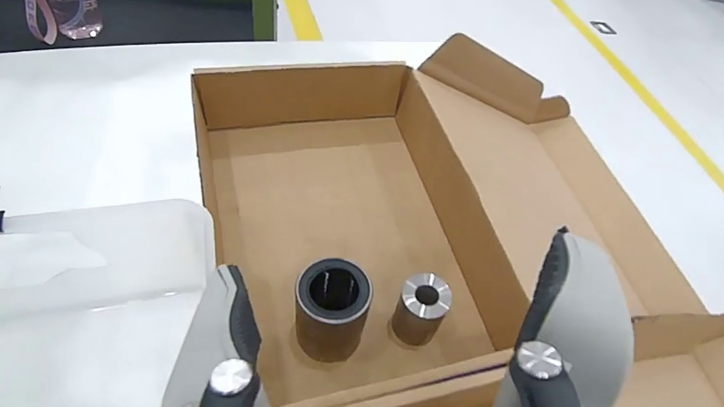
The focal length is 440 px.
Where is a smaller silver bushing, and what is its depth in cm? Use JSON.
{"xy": [423, 307], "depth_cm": 32.0}
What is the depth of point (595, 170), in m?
0.541
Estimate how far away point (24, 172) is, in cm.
38.2
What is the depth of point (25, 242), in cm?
26.1
